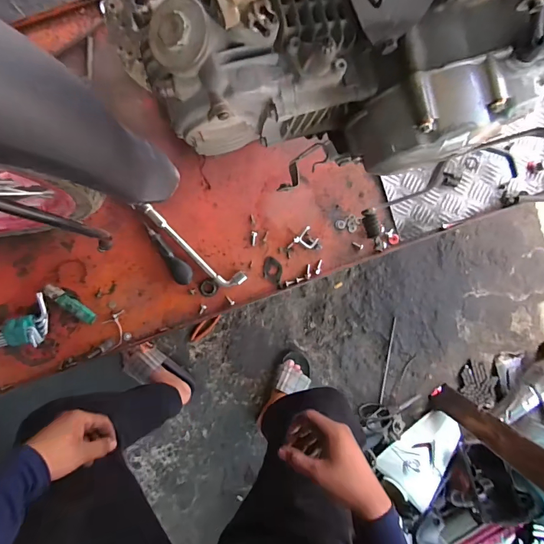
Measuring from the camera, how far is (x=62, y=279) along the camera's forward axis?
25.63 inches

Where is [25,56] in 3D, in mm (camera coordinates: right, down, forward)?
(-171, -150, 248)

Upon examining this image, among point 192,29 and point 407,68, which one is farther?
point 407,68

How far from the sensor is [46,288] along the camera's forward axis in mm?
640

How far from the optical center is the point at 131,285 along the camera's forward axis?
666 mm

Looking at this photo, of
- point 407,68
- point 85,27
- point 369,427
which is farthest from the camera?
point 369,427

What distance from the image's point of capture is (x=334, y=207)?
0.674 metres

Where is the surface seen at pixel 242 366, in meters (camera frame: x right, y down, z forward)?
(-0.090, 0.292, 1.109)

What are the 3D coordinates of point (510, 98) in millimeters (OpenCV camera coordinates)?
(203, -147, 307)

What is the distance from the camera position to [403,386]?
1.144m

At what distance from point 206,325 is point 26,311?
0.519m

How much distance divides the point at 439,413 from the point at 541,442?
285 mm

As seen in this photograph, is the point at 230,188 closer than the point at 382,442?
Yes

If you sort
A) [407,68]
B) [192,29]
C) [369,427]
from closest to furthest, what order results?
[192,29], [407,68], [369,427]

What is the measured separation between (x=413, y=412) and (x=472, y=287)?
43.5 cm

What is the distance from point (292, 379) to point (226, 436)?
287 millimetres

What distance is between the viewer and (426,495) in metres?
1.020

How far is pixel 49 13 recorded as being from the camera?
2.038ft

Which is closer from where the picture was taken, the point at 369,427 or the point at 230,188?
the point at 230,188

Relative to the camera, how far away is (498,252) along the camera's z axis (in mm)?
1135

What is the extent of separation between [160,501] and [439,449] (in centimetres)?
85.7

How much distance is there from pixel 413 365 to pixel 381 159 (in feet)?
3.133

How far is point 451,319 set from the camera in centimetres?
113.0
